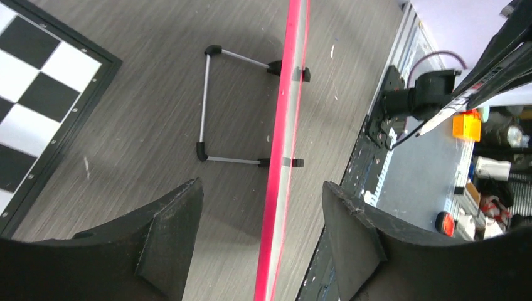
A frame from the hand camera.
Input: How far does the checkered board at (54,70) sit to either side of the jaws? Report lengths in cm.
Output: left: 19.5
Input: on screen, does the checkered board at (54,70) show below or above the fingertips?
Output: above
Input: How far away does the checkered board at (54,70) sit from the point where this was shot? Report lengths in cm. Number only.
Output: 25.1
